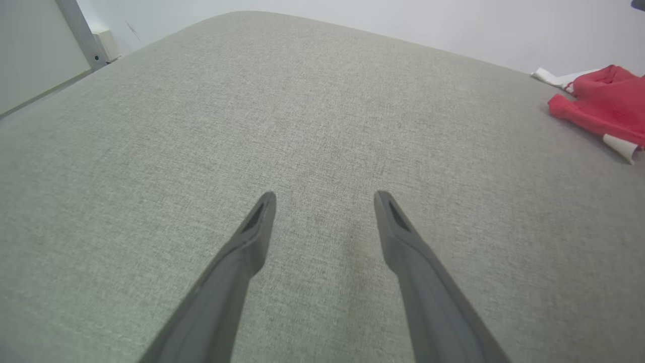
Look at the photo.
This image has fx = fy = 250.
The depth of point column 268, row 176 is seventeen centimetres.
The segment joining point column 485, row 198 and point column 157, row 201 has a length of twenty-two centimetres.
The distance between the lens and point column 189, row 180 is sixteen centimetres.
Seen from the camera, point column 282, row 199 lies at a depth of sixteen centimetres.
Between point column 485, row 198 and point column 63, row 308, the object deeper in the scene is point column 485, row 198.
